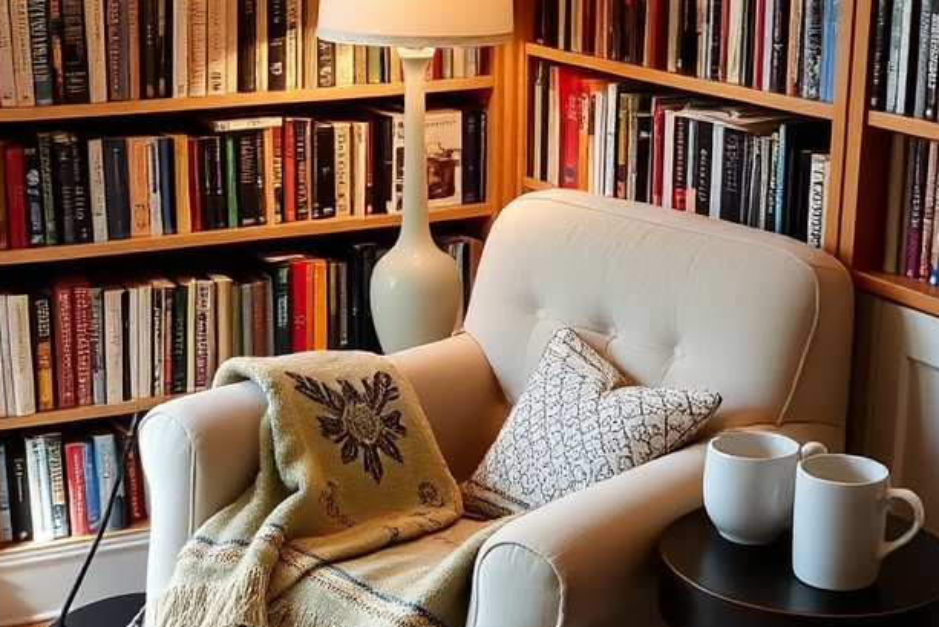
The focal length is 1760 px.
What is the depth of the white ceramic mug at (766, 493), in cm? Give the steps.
Opposite edges: (705, 451), (823, 451)
Actual size ~ 14.5 cm
Apparent size = 823 - 705 = 118 px
Distance = focal length * actual size / apparent size = 1760 * 14.5 / 118 = 216.3 cm
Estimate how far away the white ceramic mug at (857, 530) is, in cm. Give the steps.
Opposite edges: (849, 454), (849, 592)
Actual size ~ 16.1 cm
Apparent size = 592 - 454 = 138 px
Distance = focal length * actual size / apparent size = 1760 * 16.1 / 138 = 205.3 cm
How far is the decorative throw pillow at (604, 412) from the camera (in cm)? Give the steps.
Opposite edges: (574, 329), (470, 509)
Actual size ~ 30.4 cm
Apparent size = sqrt((574 - 470)**2 + (509 - 329)**2) = 208 px
Distance = focal length * actual size / apparent size = 1760 * 30.4 / 208 = 257.2 cm
